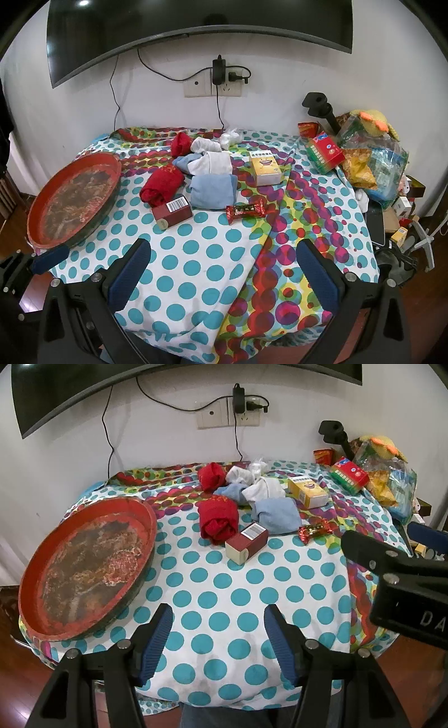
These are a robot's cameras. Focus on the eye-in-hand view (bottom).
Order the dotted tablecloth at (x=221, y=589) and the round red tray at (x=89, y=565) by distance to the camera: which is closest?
The dotted tablecloth
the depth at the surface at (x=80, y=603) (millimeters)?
219 mm
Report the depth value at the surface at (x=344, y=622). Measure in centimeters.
16.9 cm
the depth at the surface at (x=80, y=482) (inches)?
18.7 in
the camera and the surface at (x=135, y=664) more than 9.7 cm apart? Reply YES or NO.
NO
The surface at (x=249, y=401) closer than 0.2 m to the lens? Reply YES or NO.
NO
